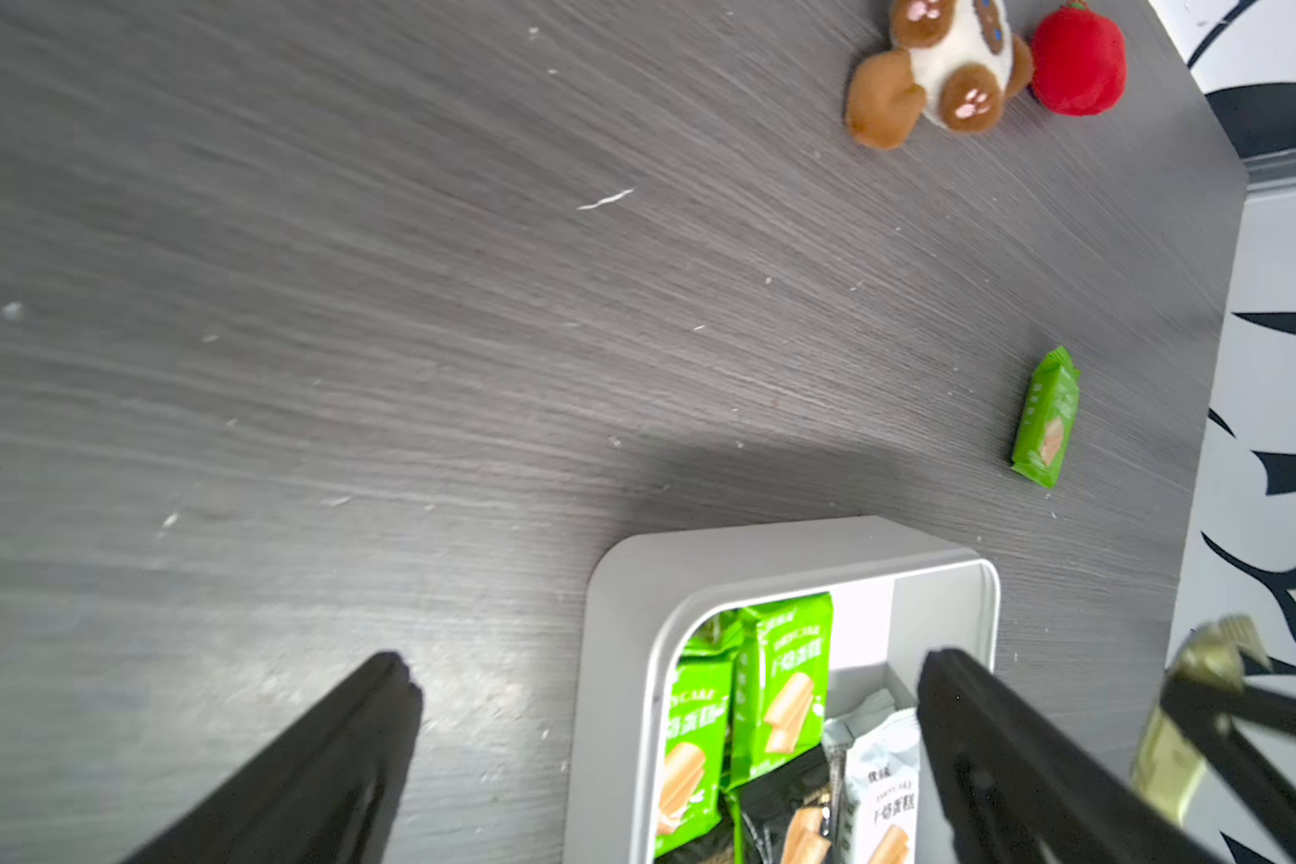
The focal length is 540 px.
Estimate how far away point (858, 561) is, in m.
0.213
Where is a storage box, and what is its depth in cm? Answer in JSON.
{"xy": [915, 591], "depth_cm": 28.9}
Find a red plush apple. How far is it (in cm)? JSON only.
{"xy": [1077, 42], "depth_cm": 32.2}
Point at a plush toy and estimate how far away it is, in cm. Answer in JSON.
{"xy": [953, 69], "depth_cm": 25.6}
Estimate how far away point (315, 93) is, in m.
0.156
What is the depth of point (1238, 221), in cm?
58.1
